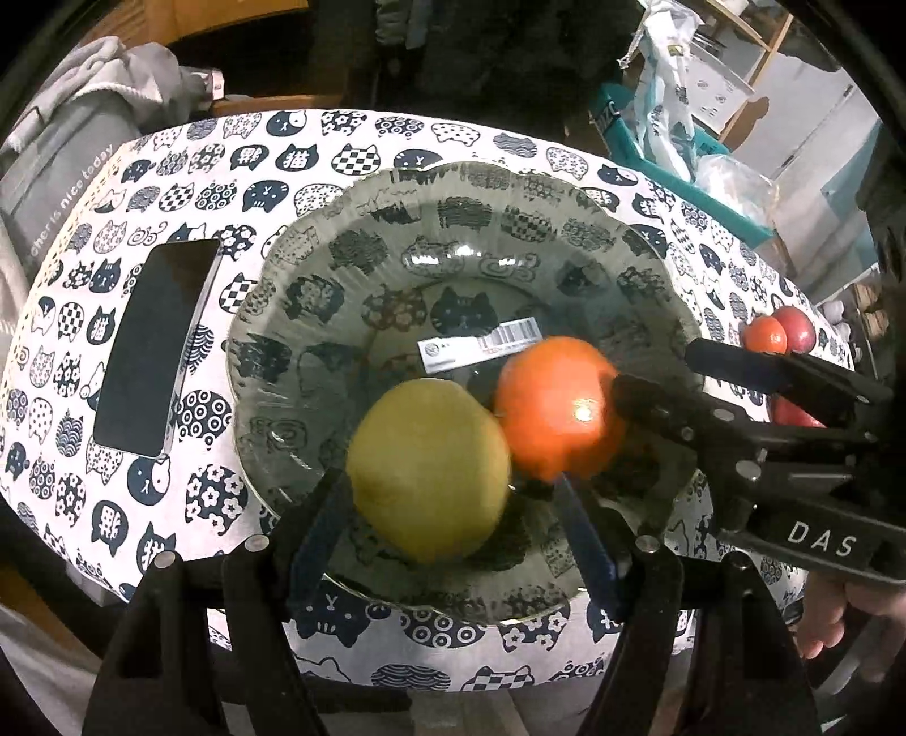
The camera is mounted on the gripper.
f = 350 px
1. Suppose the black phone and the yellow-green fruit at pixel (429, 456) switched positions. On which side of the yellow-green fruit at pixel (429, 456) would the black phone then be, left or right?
right
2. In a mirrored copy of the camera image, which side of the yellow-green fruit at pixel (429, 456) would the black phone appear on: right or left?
right
